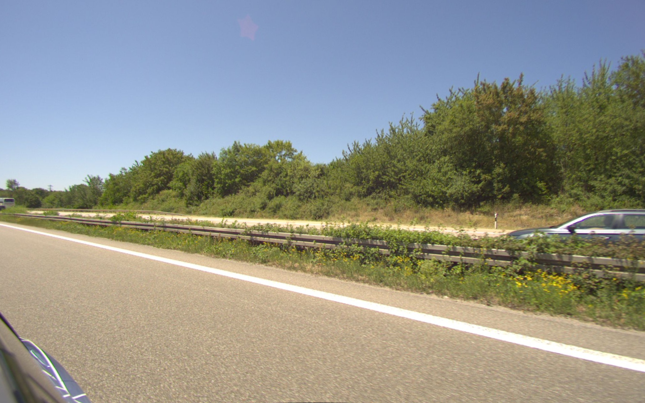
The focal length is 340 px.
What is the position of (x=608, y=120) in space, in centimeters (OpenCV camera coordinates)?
(1979, -531, 2282)

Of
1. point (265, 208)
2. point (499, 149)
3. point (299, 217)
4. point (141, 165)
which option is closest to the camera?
point (499, 149)

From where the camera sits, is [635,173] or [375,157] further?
[375,157]

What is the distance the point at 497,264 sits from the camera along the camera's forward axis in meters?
5.89

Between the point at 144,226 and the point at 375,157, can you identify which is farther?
the point at 375,157

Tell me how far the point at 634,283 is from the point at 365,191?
30.6 m

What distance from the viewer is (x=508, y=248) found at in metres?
5.86

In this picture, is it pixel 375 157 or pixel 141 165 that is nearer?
pixel 375 157

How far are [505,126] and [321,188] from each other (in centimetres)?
1944

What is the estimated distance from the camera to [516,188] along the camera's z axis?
86.8 ft

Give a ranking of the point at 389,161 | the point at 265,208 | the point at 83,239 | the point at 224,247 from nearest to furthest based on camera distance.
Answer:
1. the point at 224,247
2. the point at 83,239
3. the point at 389,161
4. the point at 265,208

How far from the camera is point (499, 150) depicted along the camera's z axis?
27009 mm

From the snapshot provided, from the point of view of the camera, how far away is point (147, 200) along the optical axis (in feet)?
221

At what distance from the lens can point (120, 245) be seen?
12658 millimetres

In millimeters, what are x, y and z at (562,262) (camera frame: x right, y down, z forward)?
(3939, 964, 5382)

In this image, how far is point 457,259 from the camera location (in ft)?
20.8

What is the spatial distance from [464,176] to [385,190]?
7.99m

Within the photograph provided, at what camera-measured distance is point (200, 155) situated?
56.3m

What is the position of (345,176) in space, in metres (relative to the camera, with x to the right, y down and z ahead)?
(3.33, -2.73, 39.22)

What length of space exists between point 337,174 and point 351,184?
3131 millimetres

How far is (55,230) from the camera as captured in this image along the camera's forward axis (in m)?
20.9

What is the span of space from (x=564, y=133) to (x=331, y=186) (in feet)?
71.5

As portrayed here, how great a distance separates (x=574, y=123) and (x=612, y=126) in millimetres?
3171
